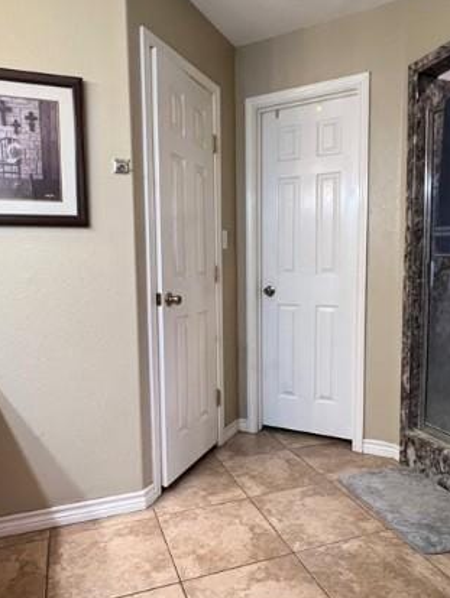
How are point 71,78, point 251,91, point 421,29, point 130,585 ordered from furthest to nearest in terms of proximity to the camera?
point 251,91 → point 421,29 → point 71,78 → point 130,585

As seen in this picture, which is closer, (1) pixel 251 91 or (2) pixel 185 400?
(2) pixel 185 400

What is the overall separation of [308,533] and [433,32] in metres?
2.35

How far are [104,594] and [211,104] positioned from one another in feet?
7.76

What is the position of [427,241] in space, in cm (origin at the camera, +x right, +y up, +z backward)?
(104, 29, -238)

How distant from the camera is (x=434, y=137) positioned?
7.62ft

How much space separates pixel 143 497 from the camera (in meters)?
2.05

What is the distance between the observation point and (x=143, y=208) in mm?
2011

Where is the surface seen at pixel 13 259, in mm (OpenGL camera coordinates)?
(-838, 153, -1818)

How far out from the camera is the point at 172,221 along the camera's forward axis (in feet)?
7.22

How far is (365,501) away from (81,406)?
1.35m

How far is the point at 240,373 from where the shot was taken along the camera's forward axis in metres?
2.96

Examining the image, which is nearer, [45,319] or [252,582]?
[252,582]

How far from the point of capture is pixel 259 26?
2.61 m

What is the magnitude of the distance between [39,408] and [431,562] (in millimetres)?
1631

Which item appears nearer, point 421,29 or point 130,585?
point 130,585

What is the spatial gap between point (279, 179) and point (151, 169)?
0.99 metres

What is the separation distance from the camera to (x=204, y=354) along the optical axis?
2.56 metres

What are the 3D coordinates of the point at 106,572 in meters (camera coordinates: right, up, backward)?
(-0.43, -0.99, -1.62)

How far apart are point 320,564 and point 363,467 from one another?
2.90 feet

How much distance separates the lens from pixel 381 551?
1.73m

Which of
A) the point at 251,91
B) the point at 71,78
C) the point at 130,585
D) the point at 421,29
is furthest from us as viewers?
the point at 251,91

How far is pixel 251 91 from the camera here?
2.81 metres
